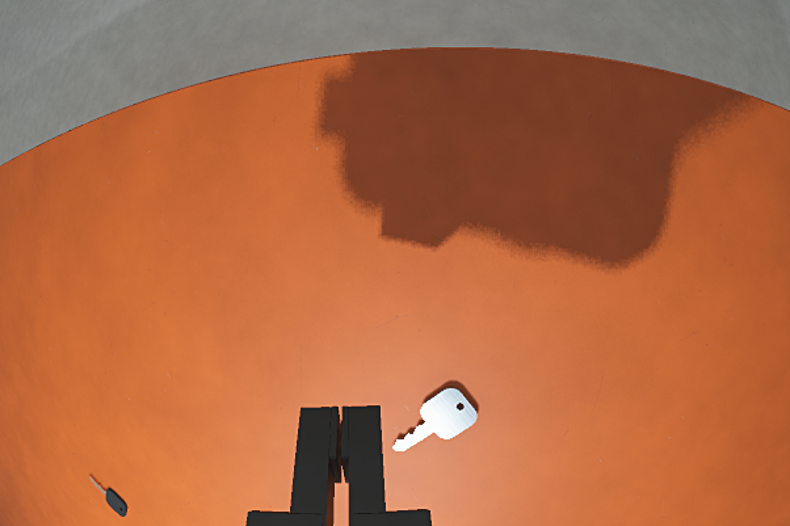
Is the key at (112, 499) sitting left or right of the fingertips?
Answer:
Left
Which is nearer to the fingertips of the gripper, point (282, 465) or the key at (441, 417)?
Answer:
The key at (441, 417)
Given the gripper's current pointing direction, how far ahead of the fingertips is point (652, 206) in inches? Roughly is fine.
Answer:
3 in
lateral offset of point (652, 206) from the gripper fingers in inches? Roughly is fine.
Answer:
Right by 6 in
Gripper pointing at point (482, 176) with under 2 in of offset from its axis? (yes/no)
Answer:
No
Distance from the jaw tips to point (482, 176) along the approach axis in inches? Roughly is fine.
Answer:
4 in
